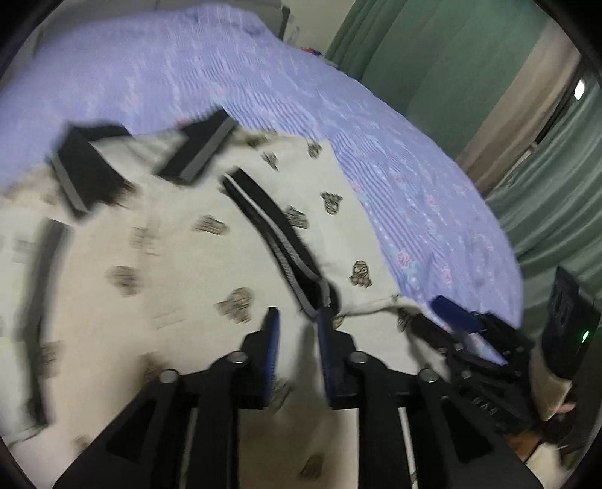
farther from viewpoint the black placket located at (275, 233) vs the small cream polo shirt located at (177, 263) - The black placket.
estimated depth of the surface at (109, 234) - 106 millimetres.
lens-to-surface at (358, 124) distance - 313 millimetres.
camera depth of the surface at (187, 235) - 132 millimetres.
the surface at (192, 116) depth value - 178 millimetres.
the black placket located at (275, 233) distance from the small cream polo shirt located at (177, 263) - 66 millimetres.
